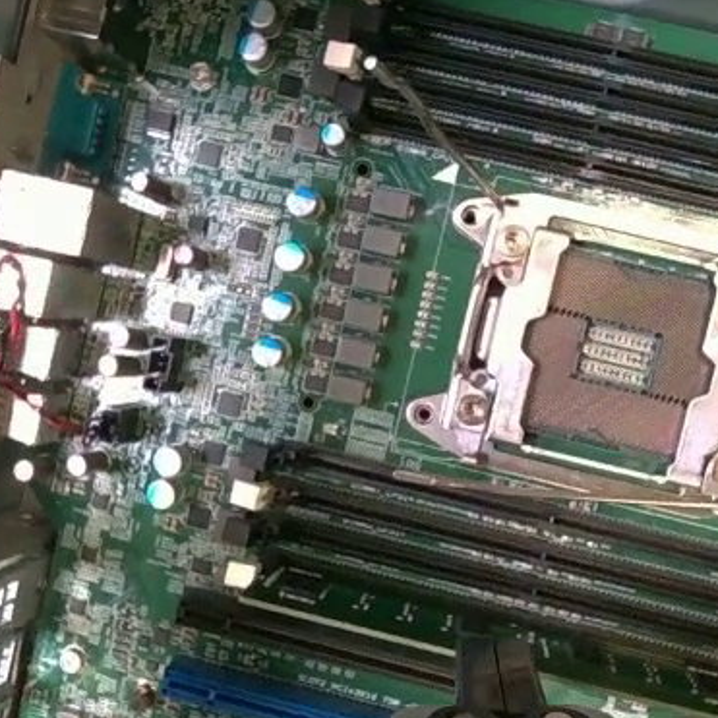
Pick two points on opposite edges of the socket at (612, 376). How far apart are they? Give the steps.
Physical span ≈ 8.2 cm
Edges: (585, 498), (651, 206)
Apparent span = √((651 − 585)² + (498 − 206)²) = 299 px
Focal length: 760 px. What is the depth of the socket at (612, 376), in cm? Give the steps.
Depth = focal length × physical span / apparent span = 760 × 8.2 / 299 = 20.8 cm
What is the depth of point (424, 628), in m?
0.191
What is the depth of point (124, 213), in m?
0.206
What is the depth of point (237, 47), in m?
0.213
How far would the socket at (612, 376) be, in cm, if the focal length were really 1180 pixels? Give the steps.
Depth = focal length × physical span / apparent span = 1180 × 8.2 / 299 = 32.4 cm
